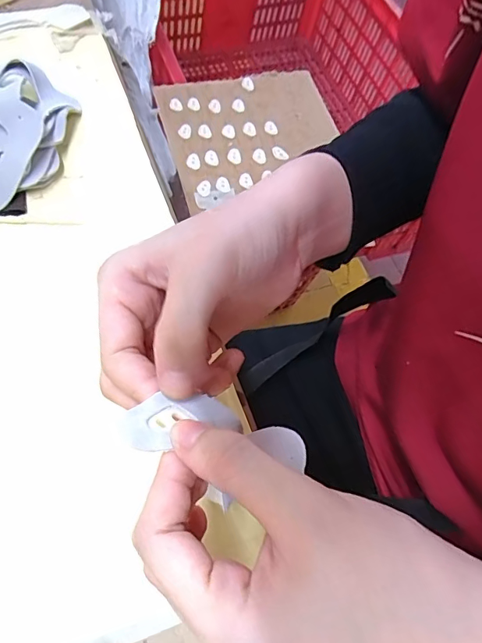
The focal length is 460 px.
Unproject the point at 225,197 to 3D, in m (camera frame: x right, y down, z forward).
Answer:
(-0.026, -0.155, 0.613)

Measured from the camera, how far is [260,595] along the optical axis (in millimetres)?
132

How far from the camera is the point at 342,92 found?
3.318 feet

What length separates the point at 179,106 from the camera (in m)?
0.679

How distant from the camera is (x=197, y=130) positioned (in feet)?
2.162

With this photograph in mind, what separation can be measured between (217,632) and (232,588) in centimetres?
1.3

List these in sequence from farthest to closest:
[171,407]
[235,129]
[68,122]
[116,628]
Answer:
1. [235,129]
2. [68,122]
3. [116,628]
4. [171,407]

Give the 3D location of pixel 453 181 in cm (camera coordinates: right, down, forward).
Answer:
(10.6, -6.9, 26.3)

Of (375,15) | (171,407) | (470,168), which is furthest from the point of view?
(375,15)

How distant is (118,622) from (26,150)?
0.283m

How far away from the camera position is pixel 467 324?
272 mm

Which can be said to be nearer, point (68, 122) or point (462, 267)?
point (462, 267)

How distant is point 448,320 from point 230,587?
204mm

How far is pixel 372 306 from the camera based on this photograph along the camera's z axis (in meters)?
0.471

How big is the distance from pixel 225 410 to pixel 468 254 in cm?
16.4

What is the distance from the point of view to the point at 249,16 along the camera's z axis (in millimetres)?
1014

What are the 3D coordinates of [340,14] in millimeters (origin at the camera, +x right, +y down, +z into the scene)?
(179, -588, 999)

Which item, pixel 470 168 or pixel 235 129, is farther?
pixel 235 129

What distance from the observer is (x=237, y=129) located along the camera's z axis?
0.673 m

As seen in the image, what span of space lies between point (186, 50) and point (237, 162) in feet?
1.699

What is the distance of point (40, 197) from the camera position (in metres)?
0.309

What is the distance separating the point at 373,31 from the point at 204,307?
942 mm

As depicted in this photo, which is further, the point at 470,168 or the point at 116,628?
the point at 470,168
